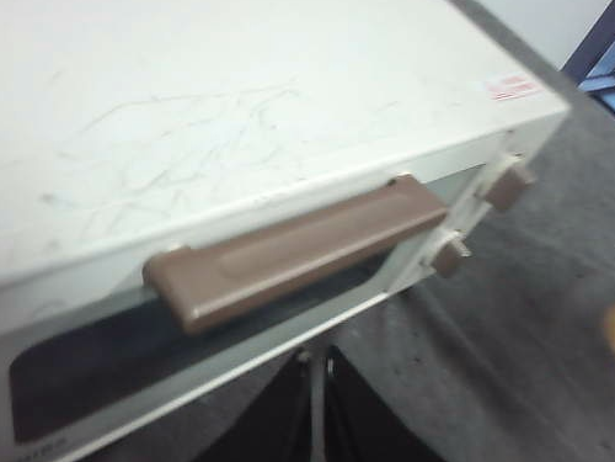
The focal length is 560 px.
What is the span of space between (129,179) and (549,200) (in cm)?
59.2

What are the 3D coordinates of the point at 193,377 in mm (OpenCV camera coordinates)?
(-64, 82, 315)

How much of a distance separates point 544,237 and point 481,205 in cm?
26.1

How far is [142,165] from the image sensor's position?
19.1 cm

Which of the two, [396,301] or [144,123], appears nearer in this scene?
[144,123]

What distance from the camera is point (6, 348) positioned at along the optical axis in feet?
0.585

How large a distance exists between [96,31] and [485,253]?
1.423ft

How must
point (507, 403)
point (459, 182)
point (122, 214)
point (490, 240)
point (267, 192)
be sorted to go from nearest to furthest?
point (122, 214) < point (267, 192) < point (459, 182) < point (507, 403) < point (490, 240)

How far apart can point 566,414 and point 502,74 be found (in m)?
0.287

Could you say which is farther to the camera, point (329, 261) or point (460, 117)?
point (460, 117)

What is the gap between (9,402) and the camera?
208mm

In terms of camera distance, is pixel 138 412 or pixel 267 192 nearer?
pixel 267 192

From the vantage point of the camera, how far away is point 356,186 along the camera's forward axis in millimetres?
238

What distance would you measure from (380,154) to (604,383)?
38.0cm

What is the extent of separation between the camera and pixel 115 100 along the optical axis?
0.207 m

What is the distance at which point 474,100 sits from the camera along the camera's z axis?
304 mm

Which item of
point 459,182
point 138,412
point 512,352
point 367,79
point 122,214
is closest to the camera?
point 122,214

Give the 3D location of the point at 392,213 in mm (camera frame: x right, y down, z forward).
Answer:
(36, -7, 237)

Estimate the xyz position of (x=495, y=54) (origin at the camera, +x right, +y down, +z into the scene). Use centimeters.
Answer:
(12.0, -11.2, 35.5)

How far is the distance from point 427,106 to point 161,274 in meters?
0.166

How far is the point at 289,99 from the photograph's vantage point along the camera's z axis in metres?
0.246

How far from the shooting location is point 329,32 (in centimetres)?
29.8

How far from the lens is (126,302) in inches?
7.90
